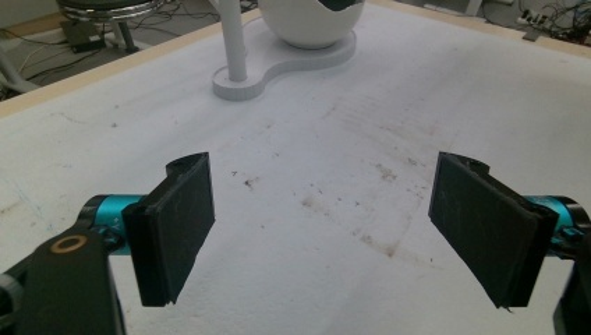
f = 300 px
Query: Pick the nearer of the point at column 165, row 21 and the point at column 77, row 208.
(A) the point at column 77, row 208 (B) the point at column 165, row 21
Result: (A) the point at column 77, row 208
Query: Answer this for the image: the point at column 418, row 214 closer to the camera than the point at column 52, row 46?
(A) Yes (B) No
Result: (A) Yes
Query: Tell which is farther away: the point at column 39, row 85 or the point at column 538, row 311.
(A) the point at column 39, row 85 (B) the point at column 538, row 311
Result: (A) the point at column 39, row 85
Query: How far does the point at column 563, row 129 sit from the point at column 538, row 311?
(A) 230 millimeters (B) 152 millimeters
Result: (A) 230 millimeters
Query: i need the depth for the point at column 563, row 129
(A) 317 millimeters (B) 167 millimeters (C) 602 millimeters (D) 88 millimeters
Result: (A) 317 millimeters
